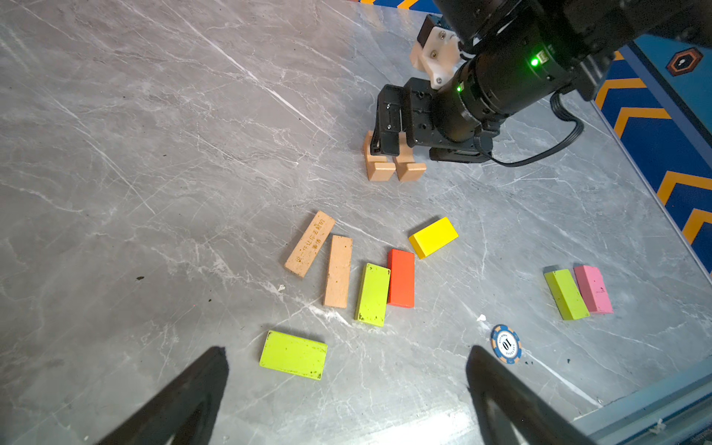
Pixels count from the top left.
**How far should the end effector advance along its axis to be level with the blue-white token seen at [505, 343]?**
14.3 centimeters

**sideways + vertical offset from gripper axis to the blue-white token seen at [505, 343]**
19.5 centimeters to the right, then 17.7 centimeters down

